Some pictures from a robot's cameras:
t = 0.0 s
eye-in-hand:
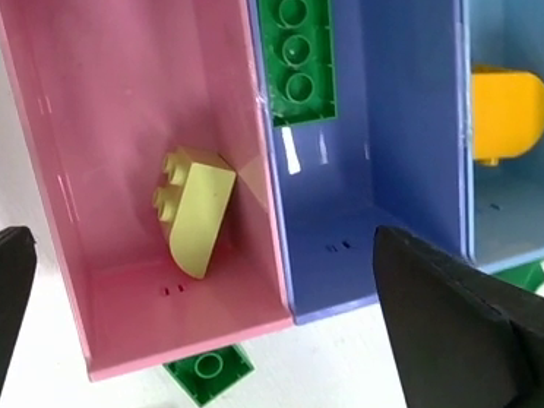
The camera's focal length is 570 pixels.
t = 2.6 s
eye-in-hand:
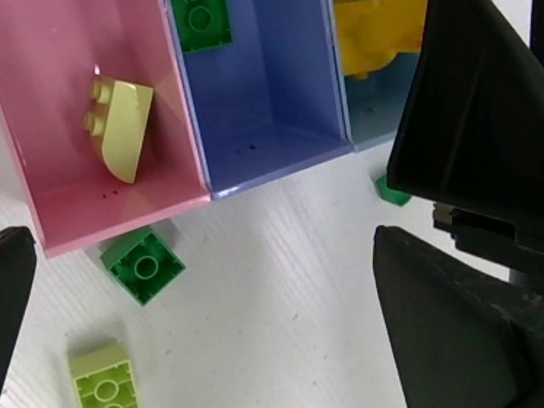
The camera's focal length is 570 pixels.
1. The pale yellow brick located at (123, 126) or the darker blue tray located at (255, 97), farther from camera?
The darker blue tray.
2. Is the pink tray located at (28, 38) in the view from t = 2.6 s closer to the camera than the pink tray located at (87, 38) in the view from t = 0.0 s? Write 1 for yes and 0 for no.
0
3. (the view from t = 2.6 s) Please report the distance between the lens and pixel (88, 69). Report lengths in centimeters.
Approx. 27.8cm.
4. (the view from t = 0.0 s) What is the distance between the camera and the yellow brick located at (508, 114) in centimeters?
Approx. 25.8cm.
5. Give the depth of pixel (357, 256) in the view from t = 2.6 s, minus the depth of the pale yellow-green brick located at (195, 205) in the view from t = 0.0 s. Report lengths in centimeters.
17.1cm.
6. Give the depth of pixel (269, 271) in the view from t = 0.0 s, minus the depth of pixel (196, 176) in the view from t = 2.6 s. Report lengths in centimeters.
-3.6cm.
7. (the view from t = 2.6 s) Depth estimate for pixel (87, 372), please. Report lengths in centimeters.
Approx. 30.3cm.
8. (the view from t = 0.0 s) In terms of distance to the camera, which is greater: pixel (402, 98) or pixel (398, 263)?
Pixel (402, 98).
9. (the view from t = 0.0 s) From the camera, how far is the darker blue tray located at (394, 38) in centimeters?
Approx. 23.4cm.
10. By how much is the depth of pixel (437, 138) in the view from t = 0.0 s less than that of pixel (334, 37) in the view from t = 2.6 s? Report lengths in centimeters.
3.7cm.
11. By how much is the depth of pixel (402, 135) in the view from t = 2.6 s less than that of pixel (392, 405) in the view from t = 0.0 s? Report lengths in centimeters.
12.4cm.
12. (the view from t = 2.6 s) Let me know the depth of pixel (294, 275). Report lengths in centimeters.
Approx. 37.6cm.
